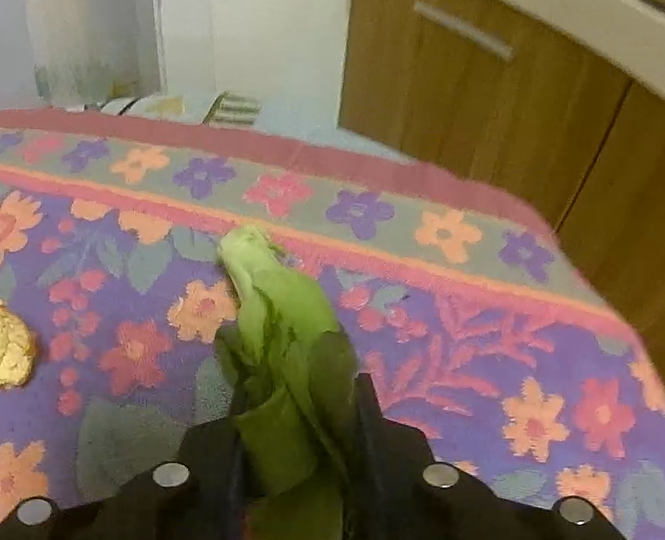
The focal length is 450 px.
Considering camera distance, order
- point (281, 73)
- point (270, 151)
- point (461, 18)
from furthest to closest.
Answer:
point (281, 73) > point (461, 18) > point (270, 151)

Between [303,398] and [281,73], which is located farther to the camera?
[281,73]

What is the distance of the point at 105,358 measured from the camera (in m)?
0.138

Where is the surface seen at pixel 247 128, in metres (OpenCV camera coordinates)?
(-0.045, -0.076, 0.234)

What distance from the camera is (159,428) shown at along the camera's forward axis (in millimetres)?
124

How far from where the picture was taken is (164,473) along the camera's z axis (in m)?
0.074

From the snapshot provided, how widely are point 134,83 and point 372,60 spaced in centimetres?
52.5

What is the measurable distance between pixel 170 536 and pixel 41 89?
90.1 centimetres

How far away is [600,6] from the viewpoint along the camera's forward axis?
24.3 centimetres

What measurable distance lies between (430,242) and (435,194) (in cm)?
3.3

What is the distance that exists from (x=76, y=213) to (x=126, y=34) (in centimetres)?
72.4

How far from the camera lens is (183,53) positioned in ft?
1.572

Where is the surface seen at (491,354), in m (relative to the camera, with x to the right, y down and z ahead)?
(0.056, 0.029, 0.151)

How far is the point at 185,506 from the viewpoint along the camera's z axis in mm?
69

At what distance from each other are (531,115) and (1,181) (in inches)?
15.77

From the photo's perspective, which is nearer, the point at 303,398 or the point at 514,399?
the point at 303,398

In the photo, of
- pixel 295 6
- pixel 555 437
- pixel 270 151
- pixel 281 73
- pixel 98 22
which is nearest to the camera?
pixel 555 437

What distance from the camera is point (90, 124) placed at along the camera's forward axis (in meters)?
0.235

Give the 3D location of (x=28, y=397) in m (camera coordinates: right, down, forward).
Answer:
(-0.103, 0.043, 0.124)

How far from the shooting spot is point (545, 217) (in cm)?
38.2

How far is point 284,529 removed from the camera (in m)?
0.092

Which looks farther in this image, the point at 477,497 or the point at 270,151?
the point at 270,151

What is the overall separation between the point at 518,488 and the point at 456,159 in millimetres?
405
